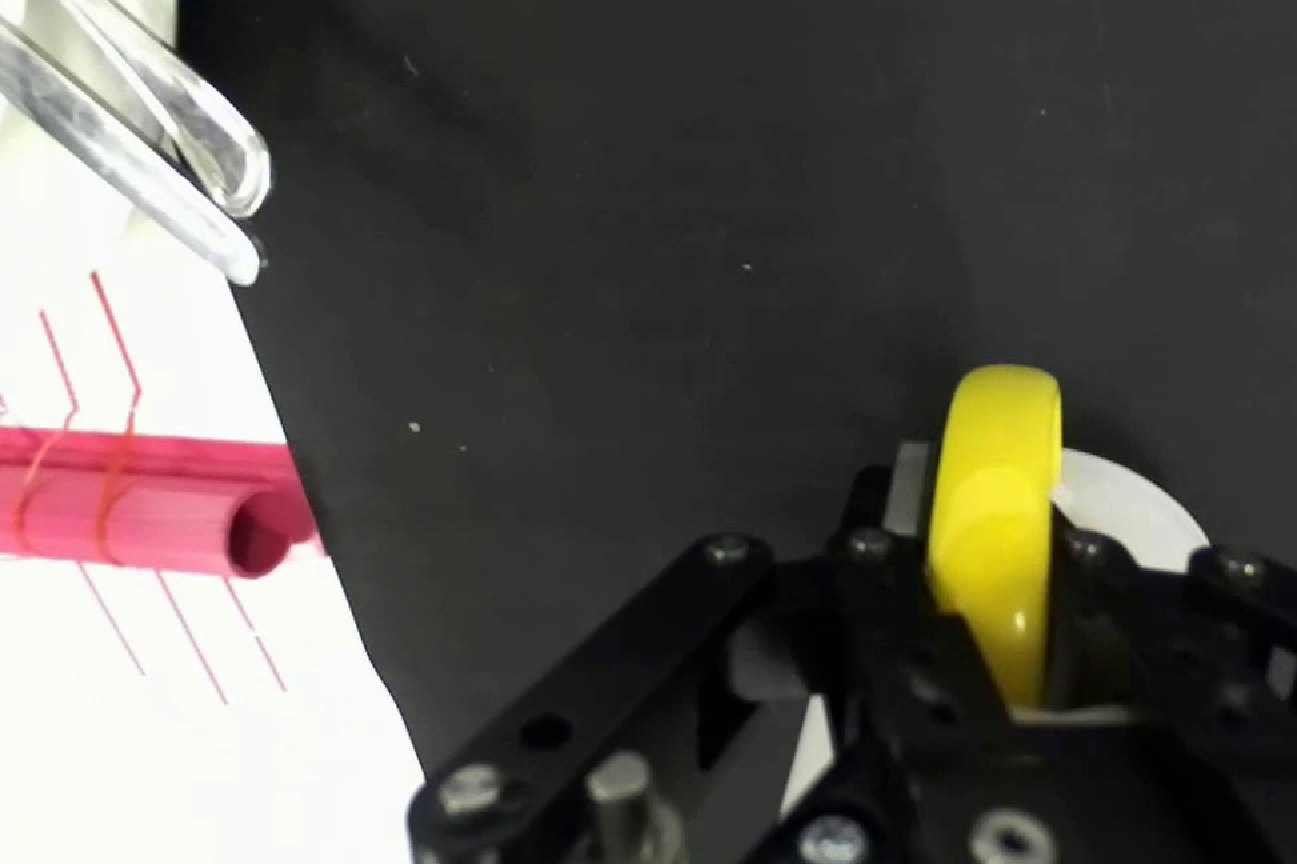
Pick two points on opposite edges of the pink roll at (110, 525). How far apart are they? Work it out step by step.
True span ≈ 2.5 cm
Opposite edges: (108, 563), (114, 477)
Apparent span = √((114 − 108)² + (563 − 477)²) = 86 px
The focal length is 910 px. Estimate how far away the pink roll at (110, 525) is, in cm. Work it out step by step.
Depth = focal length × true span ÷ apparent span = 910 × 2.5 ÷ 86 = 26.5 cm
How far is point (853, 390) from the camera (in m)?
0.208
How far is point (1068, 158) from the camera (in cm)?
17.6
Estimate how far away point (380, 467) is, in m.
0.252
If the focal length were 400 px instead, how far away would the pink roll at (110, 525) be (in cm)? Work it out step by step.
Depth = focal length × true span ÷ apparent span = 400 × 2.5 ÷ 86 = 11.6 cm
